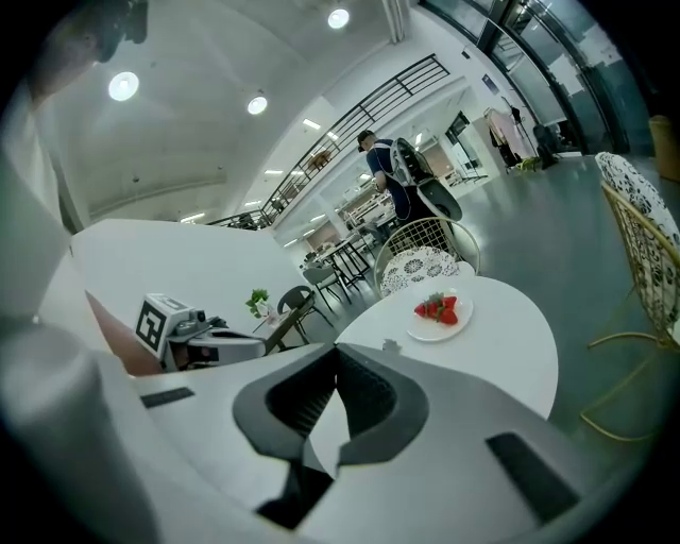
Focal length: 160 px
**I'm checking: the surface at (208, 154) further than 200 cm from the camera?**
yep

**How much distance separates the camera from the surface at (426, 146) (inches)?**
163.5 in or so.

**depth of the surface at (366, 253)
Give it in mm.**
I'd say 3731 mm.

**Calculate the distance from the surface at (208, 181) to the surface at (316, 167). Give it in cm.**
The distance is about 375.8 cm.

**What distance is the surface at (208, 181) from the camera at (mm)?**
Roughly 4207 mm.

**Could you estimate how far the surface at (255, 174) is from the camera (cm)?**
Around 478.4 cm.

